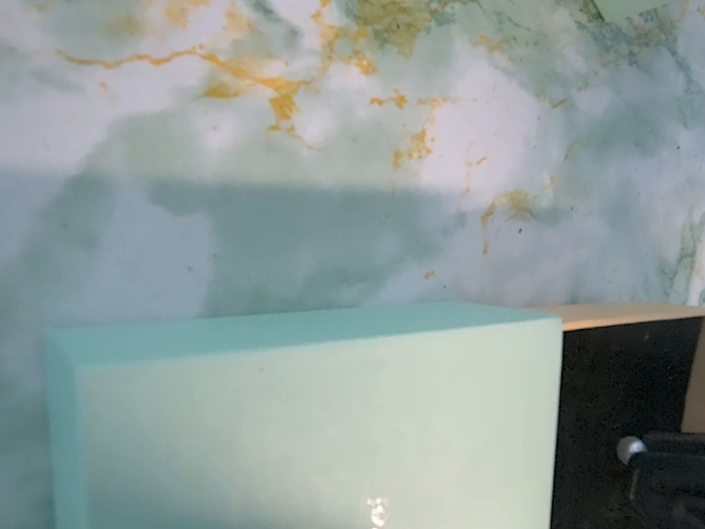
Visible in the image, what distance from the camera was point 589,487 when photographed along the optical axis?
0.142 meters

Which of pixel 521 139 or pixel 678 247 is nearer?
pixel 521 139

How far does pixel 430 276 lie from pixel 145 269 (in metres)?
0.069

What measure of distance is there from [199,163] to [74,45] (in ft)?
0.084

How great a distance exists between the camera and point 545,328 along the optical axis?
0.369ft

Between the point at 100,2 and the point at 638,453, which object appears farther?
the point at 638,453

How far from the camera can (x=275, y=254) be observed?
0.386ft

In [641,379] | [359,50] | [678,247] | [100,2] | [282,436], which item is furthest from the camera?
[678,247]

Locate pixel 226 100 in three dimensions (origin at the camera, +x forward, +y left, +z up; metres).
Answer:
(0.112, 0.024, 0.029)

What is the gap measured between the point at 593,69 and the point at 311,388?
14.6cm

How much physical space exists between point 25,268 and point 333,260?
0.058 m

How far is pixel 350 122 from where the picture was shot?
12.8cm

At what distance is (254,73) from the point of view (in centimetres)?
11.5

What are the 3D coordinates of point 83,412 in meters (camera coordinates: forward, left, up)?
(0.066, 0.032, -0.017)

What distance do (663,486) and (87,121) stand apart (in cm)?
15.1

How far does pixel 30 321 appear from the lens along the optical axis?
0.307 feet

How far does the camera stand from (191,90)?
0.109 meters

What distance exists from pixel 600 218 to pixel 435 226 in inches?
2.87

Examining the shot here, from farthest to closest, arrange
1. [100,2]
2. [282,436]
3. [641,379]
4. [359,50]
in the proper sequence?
[641,379], [359,50], [100,2], [282,436]

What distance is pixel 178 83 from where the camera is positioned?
0.107m

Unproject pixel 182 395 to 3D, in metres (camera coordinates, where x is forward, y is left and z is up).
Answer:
(0.072, 0.022, -0.016)

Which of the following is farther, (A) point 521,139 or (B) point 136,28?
(A) point 521,139

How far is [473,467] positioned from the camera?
10.2cm
